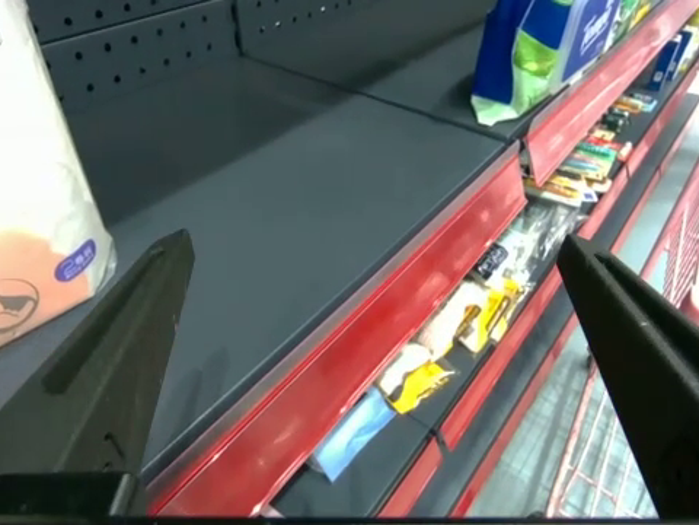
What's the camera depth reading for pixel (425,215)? Pixel (425,215) lies at roughly 28.9 cm from the camera.
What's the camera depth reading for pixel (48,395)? Pixel (48,395) lies at roughly 7.8 cm from the camera.
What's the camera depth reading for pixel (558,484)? Pixel (558,484) lies at roughly 100.4 cm from the camera.
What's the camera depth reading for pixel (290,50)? Pixel (290,50) lies at roughly 50.8 cm from the camera.
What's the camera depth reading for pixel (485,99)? Pixel (485,99) lies at roughly 38.3 cm from the camera.
